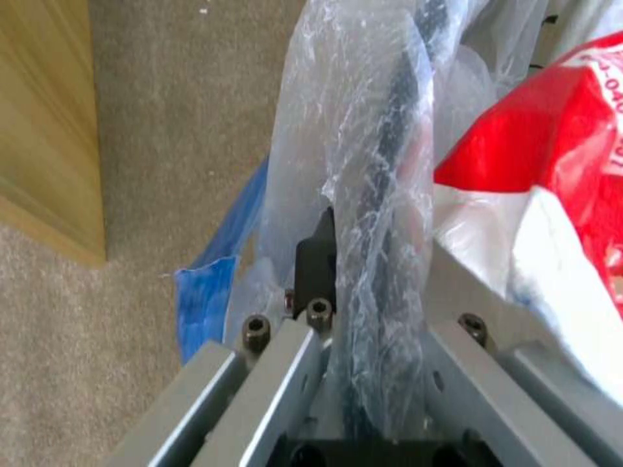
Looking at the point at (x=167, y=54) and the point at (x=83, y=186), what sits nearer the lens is the point at (x=83, y=186).
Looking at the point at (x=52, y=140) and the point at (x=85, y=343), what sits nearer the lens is the point at (x=52, y=140).
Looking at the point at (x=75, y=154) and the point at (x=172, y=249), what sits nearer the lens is the point at (x=75, y=154).
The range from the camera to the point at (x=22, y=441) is 0.352 m.
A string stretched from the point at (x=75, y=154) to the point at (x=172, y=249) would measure 0.135 m.
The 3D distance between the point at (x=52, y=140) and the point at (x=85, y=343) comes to 0.185 m.
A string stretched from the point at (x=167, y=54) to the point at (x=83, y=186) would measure 0.200 m.
